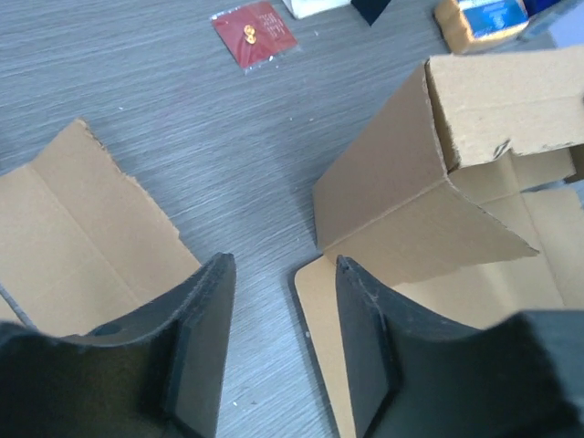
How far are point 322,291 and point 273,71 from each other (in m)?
0.220

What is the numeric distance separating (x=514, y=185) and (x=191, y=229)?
37.2cm

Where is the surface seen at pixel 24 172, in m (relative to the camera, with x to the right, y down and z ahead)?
(-0.206, -0.038, 0.271)

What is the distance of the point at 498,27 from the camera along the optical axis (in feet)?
1.390

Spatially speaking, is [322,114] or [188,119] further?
[322,114]

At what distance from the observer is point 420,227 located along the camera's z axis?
0.708 feet

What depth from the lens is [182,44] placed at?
33.4 centimetres

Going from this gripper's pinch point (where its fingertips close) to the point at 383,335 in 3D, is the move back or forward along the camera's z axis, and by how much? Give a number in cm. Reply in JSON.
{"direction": "back", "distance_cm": 7.2}

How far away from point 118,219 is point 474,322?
13.72 inches

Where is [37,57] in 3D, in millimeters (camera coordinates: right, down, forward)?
(-211, -136, 293)

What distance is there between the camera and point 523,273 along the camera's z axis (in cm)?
39.8

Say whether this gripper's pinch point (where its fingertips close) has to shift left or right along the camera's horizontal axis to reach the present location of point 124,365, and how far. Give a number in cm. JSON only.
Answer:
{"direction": "left", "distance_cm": 2.1}

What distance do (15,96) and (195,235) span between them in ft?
0.589

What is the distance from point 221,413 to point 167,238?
14.3cm

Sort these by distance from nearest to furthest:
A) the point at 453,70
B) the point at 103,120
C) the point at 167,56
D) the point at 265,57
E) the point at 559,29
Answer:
the point at 453,70 < the point at 103,120 < the point at 167,56 < the point at 265,57 < the point at 559,29

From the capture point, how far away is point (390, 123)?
21.5cm

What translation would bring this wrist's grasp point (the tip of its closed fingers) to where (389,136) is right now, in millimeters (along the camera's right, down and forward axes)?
(61, -69, 66)

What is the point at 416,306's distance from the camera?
0.093 meters

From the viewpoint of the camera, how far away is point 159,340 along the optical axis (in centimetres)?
6.5

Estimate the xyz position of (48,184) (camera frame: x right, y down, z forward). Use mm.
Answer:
(-188, -28, 273)

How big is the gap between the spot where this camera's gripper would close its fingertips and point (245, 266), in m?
0.165

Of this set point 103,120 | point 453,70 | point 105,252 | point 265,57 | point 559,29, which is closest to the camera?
point 453,70

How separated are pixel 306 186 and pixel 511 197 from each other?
255 mm

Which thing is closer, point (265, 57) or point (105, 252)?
point (105, 252)

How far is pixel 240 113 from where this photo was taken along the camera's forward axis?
337 mm

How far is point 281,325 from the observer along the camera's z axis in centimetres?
30.7
